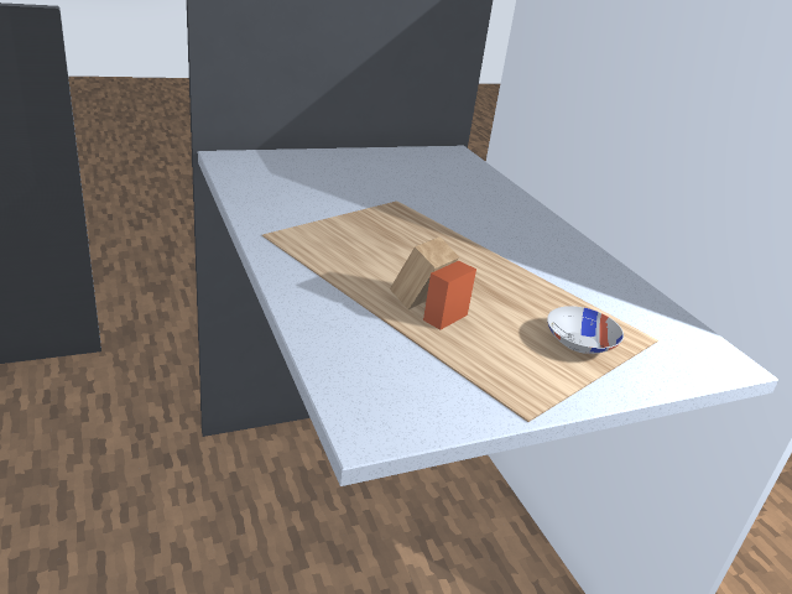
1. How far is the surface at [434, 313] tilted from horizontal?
90°.
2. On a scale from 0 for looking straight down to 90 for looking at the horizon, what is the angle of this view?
60°.
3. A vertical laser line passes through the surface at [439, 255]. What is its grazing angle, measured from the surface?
67°.
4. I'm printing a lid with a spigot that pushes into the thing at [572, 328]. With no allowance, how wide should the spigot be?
10.5 cm.
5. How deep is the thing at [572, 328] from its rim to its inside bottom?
2.8 cm.
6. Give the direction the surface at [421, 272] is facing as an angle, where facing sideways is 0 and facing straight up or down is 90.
0°.
